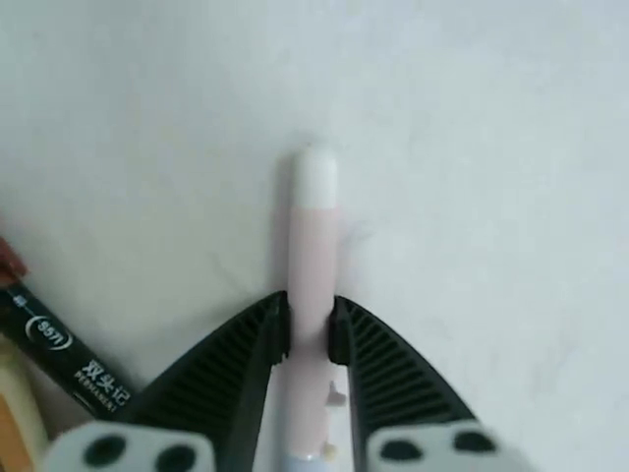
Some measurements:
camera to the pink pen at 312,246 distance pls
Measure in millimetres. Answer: 119 mm
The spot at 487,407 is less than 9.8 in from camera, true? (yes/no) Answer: Yes
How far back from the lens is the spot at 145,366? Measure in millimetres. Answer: 125 mm
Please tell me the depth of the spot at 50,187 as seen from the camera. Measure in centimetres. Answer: 11.5 cm
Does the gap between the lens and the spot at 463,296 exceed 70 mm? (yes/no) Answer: Yes
